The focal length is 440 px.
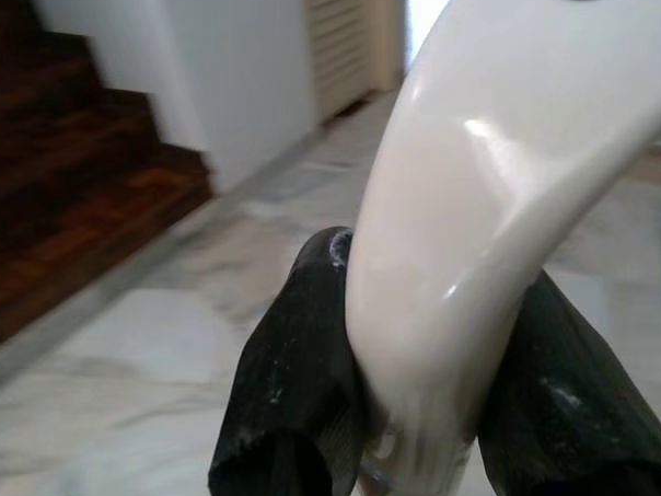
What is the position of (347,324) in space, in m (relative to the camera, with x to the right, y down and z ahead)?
(0.002, 0.011, 0.063)

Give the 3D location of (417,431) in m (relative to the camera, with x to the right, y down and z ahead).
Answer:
(0.013, 0.027, 0.065)

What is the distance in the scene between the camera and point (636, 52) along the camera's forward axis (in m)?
0.056

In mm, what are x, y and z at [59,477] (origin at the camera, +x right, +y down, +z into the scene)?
(-526, 446, 874)

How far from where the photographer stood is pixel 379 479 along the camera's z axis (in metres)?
0.079

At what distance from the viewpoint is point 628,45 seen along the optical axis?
0.185 feet

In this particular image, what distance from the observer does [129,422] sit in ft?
3.057

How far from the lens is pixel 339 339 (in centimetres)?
6.2

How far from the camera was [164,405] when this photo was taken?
948mm

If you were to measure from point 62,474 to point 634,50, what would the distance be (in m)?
1.097

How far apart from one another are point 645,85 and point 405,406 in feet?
0.175

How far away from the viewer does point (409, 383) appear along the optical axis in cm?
6.0

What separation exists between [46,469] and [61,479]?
0.044 m

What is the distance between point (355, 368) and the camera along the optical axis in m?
0.063

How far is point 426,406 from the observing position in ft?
0.203

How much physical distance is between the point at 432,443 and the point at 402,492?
0.019 meters

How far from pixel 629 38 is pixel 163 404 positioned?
3.413 feet
